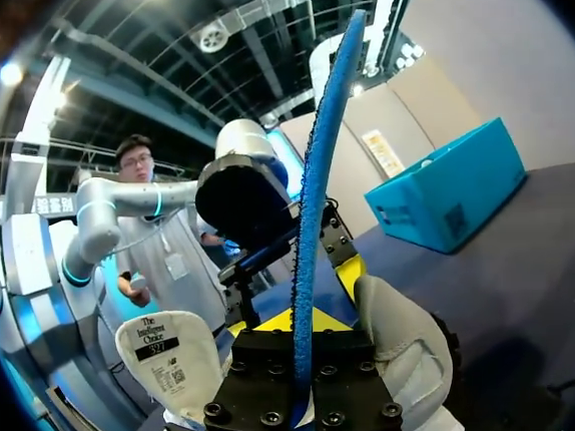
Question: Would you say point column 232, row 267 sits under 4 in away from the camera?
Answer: no

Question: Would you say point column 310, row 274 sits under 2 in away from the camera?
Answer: no

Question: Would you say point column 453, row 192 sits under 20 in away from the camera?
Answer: yes

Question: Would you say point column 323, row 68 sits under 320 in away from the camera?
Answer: yes

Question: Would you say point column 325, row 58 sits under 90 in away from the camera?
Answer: no

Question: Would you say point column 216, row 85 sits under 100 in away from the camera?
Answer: no

